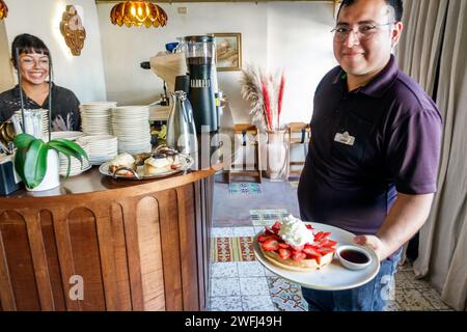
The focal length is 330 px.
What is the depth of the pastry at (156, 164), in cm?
140.4
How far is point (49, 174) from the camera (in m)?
1.259
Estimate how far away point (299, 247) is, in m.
1.038
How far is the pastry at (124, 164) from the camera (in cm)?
142.6
